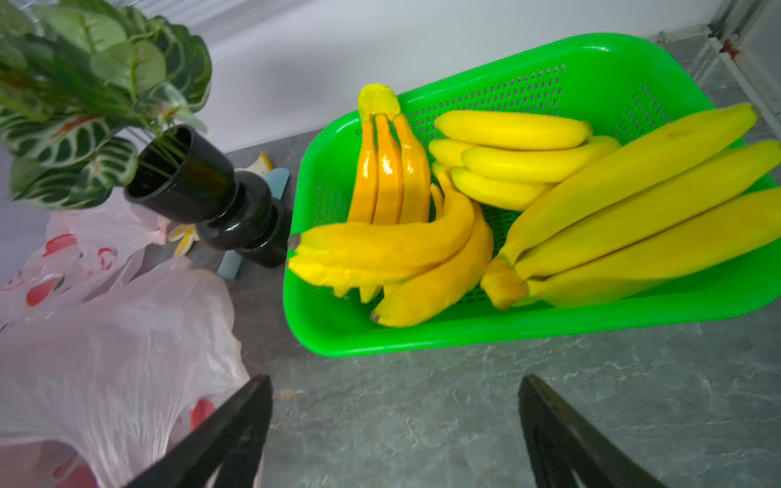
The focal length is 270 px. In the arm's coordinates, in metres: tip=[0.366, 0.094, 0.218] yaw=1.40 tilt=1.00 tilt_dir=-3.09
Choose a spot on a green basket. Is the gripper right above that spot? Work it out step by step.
Green basket: pixel (507, 334)
Going straight down, the gripper lands at: (461, 396)
Error right in the image ≈ 0.045 m
Error up in the image ≈ 0.036 m
Image right, in the arm's axes = (cos(yaw), sin(yaw)) = (cos(1.40), sin(1.40)) = (0.170, 0.985)
Image up, in the arm's axes = (-sin(yaw), cos(yaw)) = (-0.985, 0.170)
Move = error right × image right + error up × image up = 0.045 × (0.170, 0.985) + 0.036 × (-0.985, 0.170) = (-0.028, 0.050) m
Goal = tip + move = (0.366, 0.094) + (-0.028, 0.050) = (0.338, 0.144) m
Length of the move = √((-0.028)² + 0.050²) = 0.057 m
Lined up (within 0.02 m)? 0.057 ≥ 0.02, so no
